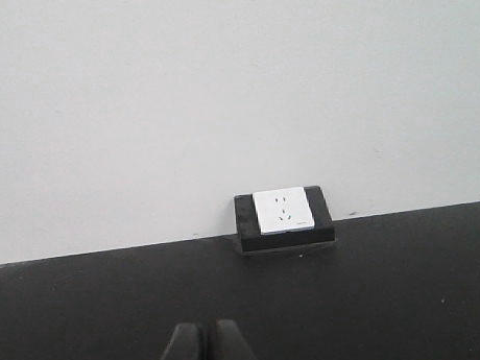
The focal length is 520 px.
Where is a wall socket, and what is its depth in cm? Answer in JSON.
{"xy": [282, 209], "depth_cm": 82.9}
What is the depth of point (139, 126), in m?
0.817
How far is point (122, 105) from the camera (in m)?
0.803
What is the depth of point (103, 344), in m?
0.585
